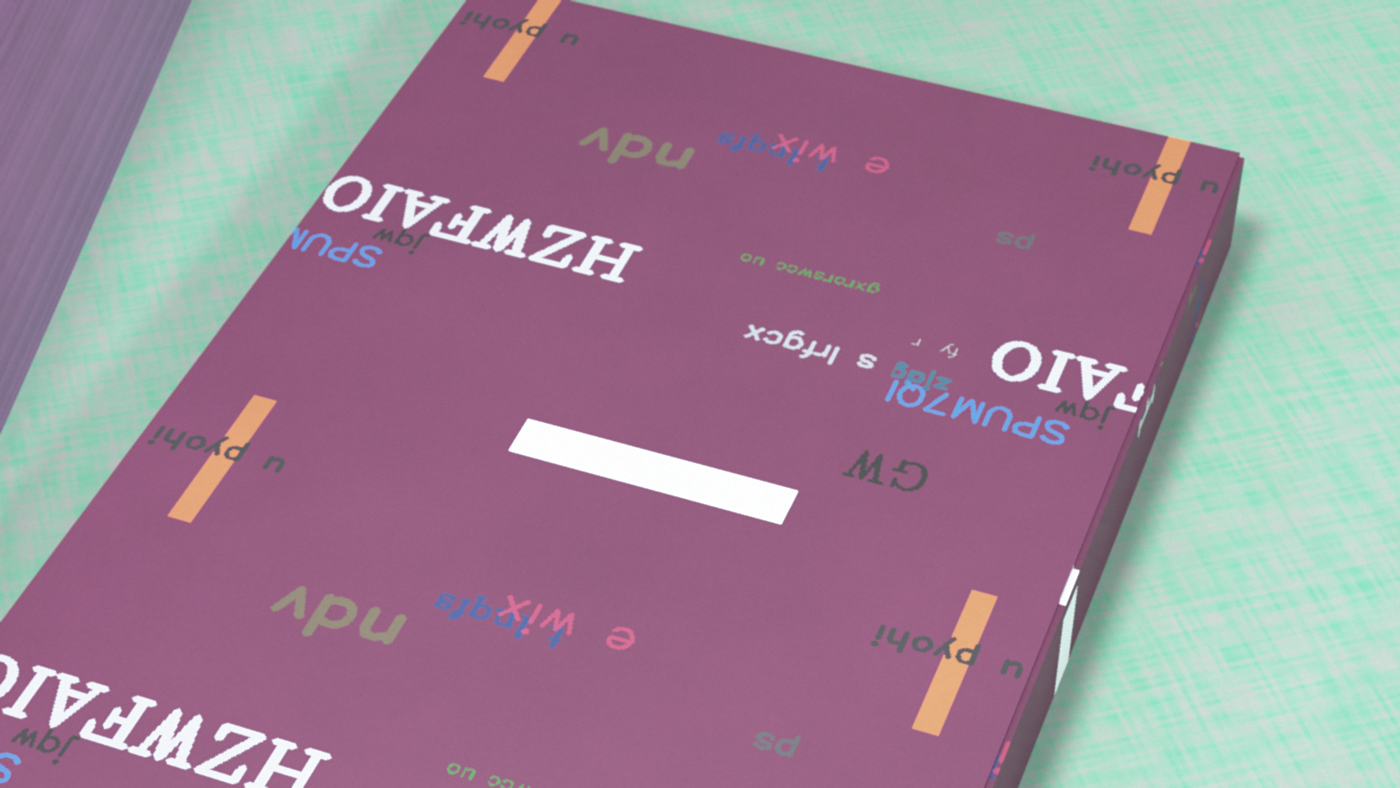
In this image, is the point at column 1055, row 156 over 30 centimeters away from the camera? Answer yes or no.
yes

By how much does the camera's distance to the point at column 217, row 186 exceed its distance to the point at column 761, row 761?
about 13.6 centimeters

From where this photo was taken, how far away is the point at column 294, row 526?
about 49.3 centimeters

